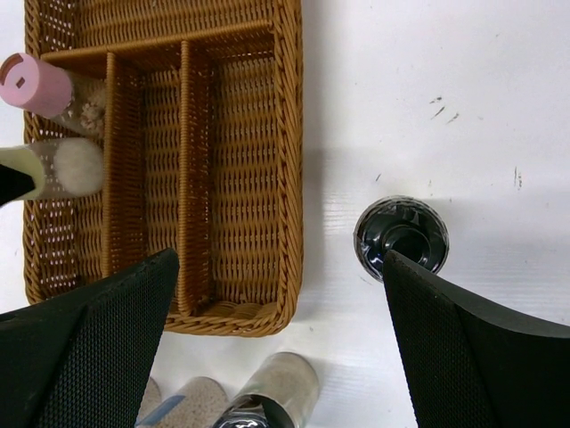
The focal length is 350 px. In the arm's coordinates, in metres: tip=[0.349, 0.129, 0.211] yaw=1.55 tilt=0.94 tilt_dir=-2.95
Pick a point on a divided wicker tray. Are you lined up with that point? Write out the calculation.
Divided wicker tray: at (202, 75)
Going straight down, the gripper lands at: (345, 240)
Error right in the picture ≈ -0.137 m
Error up in the picture ≈ 0.164 m
Picture right, in the arm's axes = (cos(yaw), sin(yaw)) = (cos(1.55), sin(1.55)) = (0.021, 1.000)
Picture up, in the arm's axes = (-sin(yaw), cos(yaw)) = (-1.000, 0.021)
Move = error right × picture right + error up × picture up = -0.137 × (0.021, 1.000) + 0.164 × (-1.000, 0.021) = (-0.167, -0.134) m
Target = tip + move = (0.349, 0.129) + (-0.167, -0.134) = (0.182, -0.005) m
Distance to move = √((-0.167)² + (-0.134)²) = 0.214 m
Lined up (within 0.02 m)? 0.214 ≥ 0.02, so no
